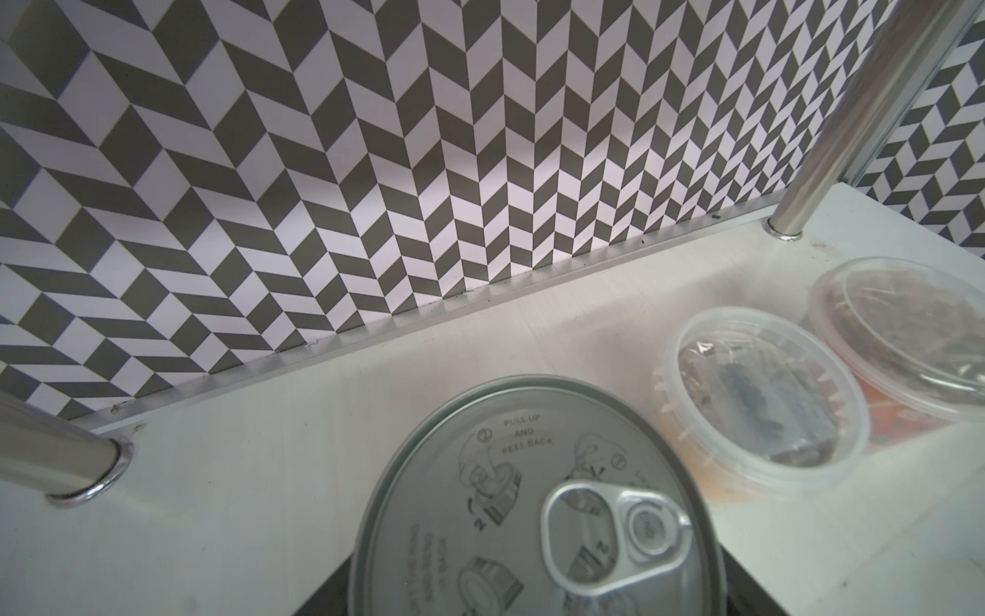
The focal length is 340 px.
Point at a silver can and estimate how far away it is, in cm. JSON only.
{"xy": [535, 507], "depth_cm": 7.9}
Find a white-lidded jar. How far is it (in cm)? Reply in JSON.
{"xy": [761, 401], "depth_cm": 12.3}
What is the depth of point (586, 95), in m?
0.262
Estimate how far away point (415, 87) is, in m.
0.209
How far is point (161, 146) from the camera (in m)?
0.179
